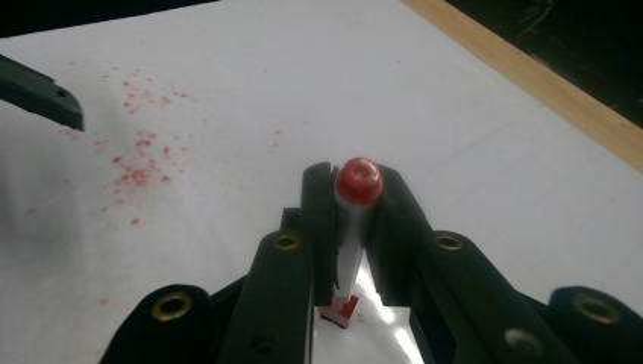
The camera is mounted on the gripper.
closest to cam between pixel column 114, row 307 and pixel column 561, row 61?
Pixel column 114, row 307
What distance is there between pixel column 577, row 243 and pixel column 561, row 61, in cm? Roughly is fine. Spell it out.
One hundred seventy-six centimetres
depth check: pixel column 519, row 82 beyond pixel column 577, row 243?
Yes
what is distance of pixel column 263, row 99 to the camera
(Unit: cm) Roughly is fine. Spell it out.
Twenty-six centimetres
